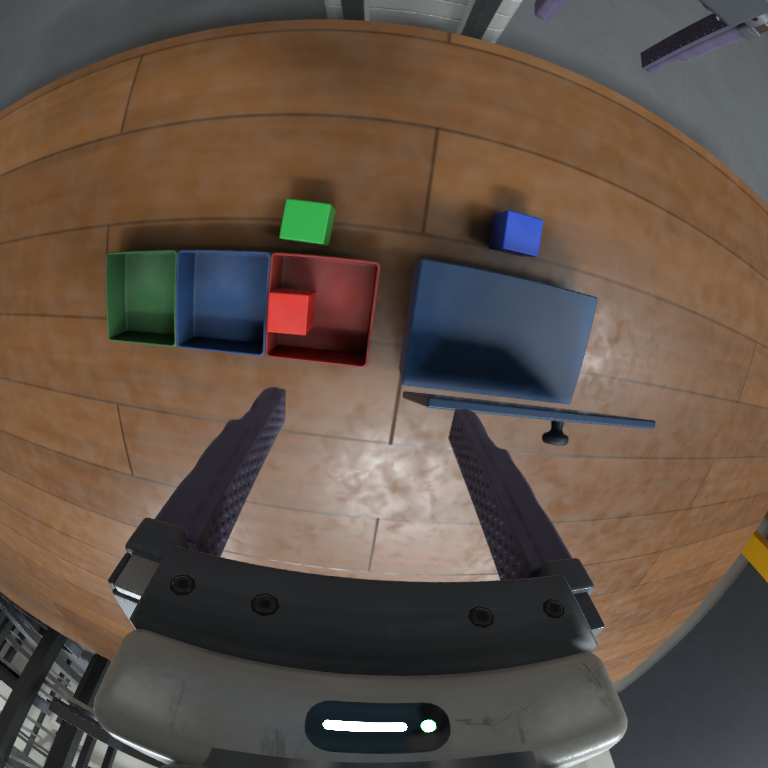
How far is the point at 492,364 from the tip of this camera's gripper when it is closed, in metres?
0.254

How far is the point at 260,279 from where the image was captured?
1.302ft

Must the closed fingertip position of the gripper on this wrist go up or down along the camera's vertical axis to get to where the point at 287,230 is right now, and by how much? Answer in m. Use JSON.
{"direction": "up", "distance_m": 0.178}

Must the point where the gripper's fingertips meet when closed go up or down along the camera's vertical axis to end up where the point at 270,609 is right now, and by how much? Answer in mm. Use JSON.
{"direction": "down", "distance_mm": 22}

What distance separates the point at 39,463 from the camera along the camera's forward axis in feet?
1.633

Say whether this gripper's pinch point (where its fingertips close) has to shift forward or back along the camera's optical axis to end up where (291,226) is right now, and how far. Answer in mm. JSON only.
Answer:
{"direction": "forward", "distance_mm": 171}

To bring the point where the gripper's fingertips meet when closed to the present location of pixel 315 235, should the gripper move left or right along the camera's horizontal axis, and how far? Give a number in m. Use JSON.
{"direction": "left", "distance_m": 0.065}

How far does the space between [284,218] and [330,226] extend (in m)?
0.055

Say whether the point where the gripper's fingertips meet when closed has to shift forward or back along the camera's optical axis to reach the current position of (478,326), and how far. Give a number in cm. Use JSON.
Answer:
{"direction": "forward", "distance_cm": 20.0}

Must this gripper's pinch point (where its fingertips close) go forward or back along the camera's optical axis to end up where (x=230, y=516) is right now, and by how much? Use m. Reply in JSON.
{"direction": "back", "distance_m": 0.075}

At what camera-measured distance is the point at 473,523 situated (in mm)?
543

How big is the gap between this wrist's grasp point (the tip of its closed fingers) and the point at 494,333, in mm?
250

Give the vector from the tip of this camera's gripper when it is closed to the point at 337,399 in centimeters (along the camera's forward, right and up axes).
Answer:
(29.0, -5.4, -0.6)

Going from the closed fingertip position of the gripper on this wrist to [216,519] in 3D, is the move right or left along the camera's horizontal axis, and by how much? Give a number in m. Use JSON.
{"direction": "left", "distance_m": 0.036}

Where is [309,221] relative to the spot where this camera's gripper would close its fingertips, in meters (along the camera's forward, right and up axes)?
(0.170, -0.072, 0.186)

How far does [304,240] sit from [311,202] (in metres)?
0.042

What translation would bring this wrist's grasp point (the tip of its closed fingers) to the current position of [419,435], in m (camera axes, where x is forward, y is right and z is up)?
(0.312, 0.056, -0.056)

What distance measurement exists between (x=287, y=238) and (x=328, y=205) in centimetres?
5.6

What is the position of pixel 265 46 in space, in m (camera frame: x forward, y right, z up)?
(0.284, -0.153, 0.437)

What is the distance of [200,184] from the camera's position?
35.1 centimetres
